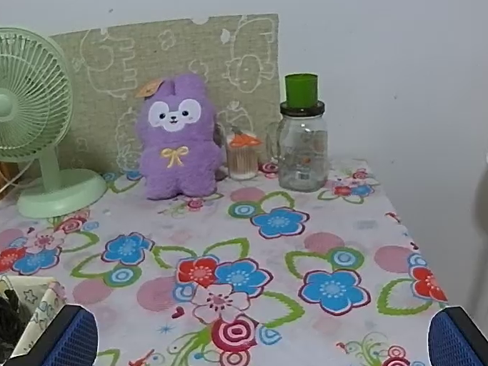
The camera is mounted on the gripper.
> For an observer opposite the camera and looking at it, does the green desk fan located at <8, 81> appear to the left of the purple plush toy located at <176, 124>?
no
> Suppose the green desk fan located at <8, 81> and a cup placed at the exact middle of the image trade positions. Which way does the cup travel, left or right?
left
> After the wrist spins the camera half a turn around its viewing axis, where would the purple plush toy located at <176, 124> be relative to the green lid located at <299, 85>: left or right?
right
